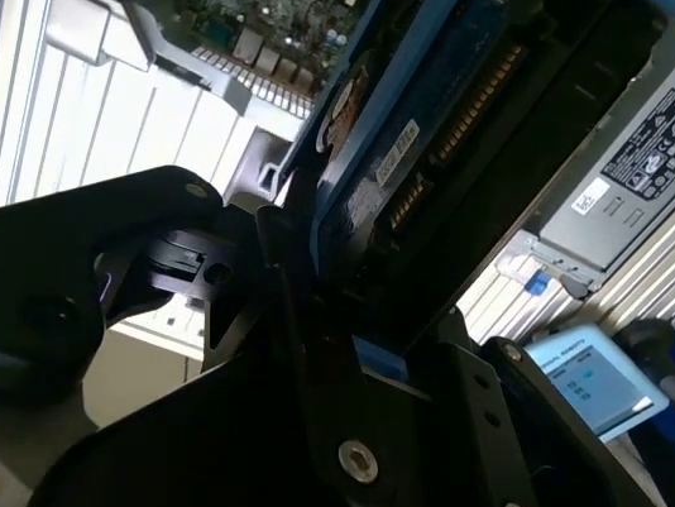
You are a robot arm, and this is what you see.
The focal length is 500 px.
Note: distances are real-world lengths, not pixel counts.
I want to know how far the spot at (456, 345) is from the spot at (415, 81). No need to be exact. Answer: 6 cm
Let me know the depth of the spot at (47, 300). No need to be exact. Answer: 7 cm
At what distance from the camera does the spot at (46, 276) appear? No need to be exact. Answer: 7 cm
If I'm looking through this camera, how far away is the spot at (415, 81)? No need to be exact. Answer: 10 cm
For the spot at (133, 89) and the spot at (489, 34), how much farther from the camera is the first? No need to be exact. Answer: 37 cm
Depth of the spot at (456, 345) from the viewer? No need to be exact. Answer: 10 cm
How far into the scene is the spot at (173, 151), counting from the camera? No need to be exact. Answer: 49 cm
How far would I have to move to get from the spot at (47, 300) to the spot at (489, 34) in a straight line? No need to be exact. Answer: 8 cm
